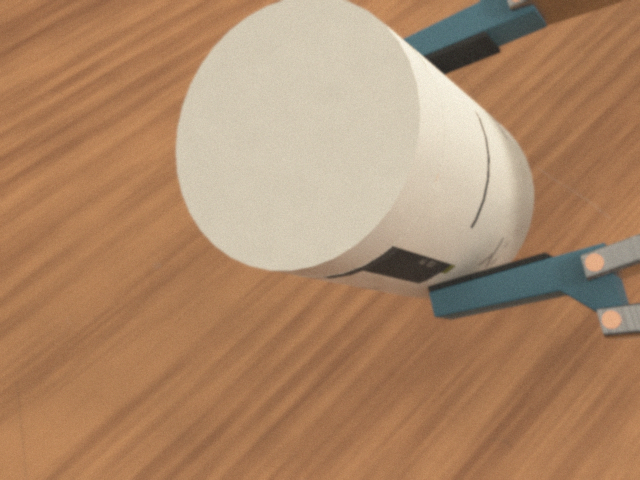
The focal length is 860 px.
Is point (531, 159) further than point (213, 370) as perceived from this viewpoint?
Yes

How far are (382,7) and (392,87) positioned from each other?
0.41 metres

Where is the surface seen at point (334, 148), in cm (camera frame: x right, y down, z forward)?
(0.3, -2.0, 19.1)

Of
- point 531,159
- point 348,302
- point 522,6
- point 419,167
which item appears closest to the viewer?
point 419,167

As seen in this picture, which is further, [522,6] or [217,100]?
[522,6]

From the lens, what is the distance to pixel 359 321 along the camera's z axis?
1.400 ft

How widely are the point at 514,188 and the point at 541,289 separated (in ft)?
0.11

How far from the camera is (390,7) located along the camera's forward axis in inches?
22.61

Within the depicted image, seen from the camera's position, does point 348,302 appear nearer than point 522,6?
No

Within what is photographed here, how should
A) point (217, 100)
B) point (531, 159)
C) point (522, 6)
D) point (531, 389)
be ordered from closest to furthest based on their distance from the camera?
point (217, 100)
point (522, 6)
point (531, 389)
point (531, 159)

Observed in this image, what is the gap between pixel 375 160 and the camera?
0.19 metres

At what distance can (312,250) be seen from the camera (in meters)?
0.19

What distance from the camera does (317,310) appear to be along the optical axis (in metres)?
0.43

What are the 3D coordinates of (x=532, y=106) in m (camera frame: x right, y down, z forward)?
(0.128, -0.081, 0.520)

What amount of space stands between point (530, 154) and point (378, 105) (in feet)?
1.08

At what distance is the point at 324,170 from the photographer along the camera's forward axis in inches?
7.54

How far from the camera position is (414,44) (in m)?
0.26

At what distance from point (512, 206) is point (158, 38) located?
364mm

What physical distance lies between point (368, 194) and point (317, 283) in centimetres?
25.7

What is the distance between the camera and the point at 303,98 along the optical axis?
19.7 cm

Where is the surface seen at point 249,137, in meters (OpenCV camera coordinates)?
(-0.017, -0.024, 0.202)

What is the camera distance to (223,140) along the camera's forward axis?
0.21 m
